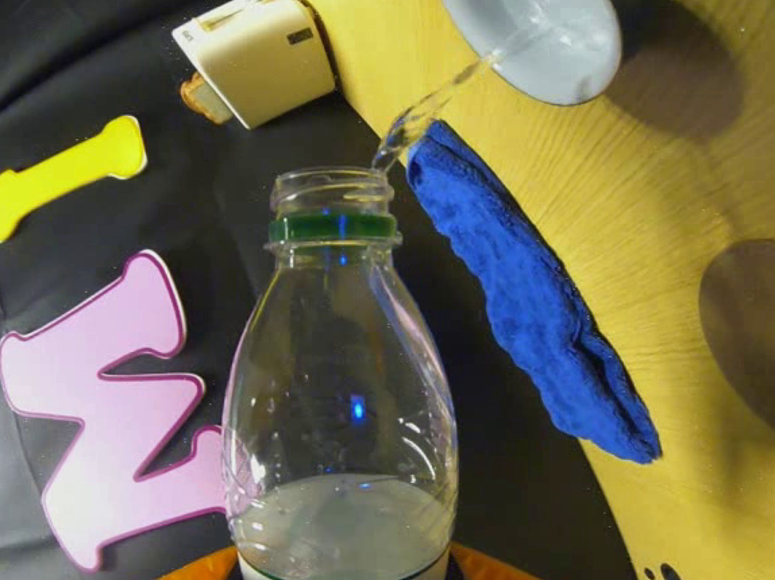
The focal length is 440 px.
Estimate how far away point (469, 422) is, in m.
0.432
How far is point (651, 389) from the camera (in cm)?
22.6
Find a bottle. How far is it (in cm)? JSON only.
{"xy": [342, 448], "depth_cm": 9.0}
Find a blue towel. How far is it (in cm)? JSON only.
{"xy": [552, 340], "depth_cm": 30.8}
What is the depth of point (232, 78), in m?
0.417
